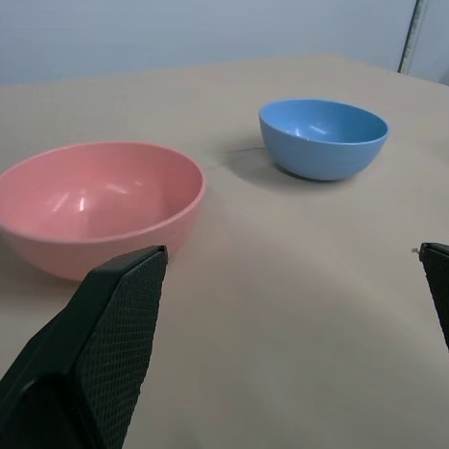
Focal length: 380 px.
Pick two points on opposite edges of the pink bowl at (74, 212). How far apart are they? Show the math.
Physical size ≈ 12.8 cm
Edges: (2, 234), (203, 174)
Apparent size = sqrt((203 - 2)^2 + (234 - 174)^2) = 210 px
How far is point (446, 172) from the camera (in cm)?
41.6
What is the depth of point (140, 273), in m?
0.08
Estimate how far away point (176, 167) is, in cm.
29.3
